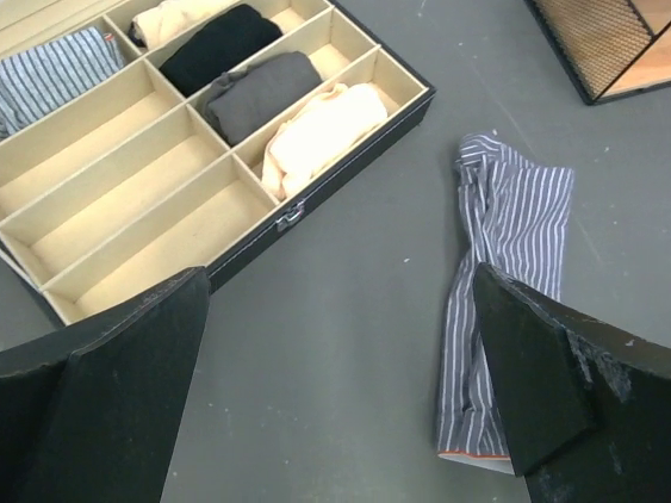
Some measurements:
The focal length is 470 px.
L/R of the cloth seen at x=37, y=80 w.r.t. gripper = left
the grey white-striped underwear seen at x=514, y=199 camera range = 16.5 inches
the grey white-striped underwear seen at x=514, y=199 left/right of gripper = right
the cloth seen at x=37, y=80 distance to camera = 13.7 inches
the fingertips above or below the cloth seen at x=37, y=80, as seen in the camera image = below
